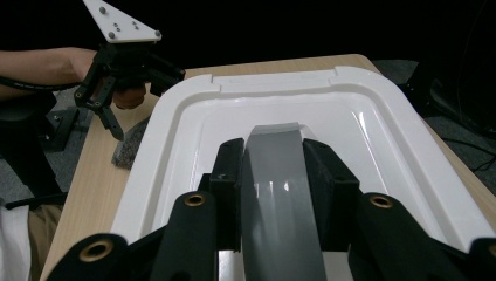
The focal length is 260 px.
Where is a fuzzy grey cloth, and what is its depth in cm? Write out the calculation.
Pixel: (138, 129)
Endpoints: (120, 167), (136, 124)
Size in the image = √((136 − 120)² + (167 − 124)²) = 46 px
True size ≈ 6.9 cm
Depth = focal length × true size ÷ size in the image = 260 × 6.9 ÷ 46 = 39.0 cm
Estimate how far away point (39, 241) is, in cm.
39.0
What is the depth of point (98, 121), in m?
0.460
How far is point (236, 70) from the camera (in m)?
0.569
